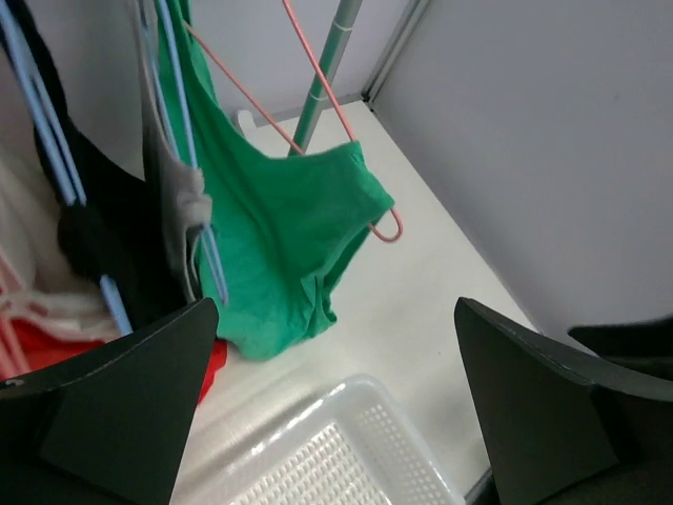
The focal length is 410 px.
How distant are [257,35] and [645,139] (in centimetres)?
59.6

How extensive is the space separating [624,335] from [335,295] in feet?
1.28

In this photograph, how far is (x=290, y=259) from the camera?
1.714ft

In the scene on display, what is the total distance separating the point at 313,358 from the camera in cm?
61.5

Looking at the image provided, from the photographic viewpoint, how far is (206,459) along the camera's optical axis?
0.51m

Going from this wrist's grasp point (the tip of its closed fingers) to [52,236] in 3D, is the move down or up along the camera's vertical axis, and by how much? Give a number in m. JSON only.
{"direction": "up", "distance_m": 0.038}

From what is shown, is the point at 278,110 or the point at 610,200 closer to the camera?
the point at 610,200

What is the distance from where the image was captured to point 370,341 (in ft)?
2.16

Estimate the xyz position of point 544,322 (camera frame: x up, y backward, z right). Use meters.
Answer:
(-0.129, -0.837, 0.419)

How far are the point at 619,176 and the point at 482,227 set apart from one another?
0.906 ft

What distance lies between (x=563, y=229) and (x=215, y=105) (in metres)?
0.63

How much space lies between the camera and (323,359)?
24.39 inches

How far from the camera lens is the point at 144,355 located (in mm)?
97

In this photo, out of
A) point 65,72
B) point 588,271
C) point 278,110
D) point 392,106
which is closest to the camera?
point 65,72

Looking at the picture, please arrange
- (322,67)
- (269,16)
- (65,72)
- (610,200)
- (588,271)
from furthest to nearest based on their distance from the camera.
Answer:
(588,271), (610,200), (269,16), (65,72), (322,67)

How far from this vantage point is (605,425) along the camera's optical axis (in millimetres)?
66

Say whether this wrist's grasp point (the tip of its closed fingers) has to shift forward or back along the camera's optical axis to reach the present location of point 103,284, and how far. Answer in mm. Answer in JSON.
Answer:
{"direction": "forward", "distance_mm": 89}

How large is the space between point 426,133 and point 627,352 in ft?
1.98

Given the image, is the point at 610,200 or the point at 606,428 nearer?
the point at 606,428

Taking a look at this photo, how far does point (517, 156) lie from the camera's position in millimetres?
754

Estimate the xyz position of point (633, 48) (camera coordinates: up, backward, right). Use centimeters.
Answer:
(29.0, -56.5, 40.7)

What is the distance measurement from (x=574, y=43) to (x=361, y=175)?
50.4 cm

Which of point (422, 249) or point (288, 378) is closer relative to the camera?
point (288, 378)

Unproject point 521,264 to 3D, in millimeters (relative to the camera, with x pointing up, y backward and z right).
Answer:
(-11, -840, 372)

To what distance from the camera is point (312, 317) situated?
22.09 inches

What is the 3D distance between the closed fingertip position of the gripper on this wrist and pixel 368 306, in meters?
0.54

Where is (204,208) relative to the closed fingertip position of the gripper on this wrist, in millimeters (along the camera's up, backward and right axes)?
(52, -134, -91)
